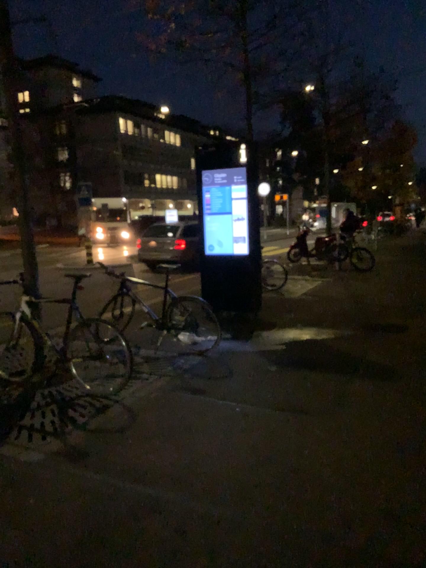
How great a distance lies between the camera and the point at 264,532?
226cm

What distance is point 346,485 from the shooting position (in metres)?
2.63

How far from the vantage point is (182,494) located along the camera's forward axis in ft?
8.42

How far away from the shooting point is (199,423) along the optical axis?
344cm

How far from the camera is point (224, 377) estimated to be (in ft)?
14.5

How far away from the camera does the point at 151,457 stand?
2.97 meters

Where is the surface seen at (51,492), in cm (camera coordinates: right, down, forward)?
(-88, 117, 259)

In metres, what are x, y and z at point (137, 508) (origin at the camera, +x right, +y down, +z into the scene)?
(-0.38, 1.19, 2.45)

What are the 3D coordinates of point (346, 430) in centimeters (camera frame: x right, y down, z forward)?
(93, 106, 330)

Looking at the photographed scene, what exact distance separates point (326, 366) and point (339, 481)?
2.07m

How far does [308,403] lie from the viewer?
3775 mm

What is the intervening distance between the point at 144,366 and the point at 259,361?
117 centimetres

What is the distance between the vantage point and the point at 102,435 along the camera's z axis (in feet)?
10.8

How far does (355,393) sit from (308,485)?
5.00 ft

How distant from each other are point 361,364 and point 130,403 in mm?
2327

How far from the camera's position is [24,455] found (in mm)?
3010
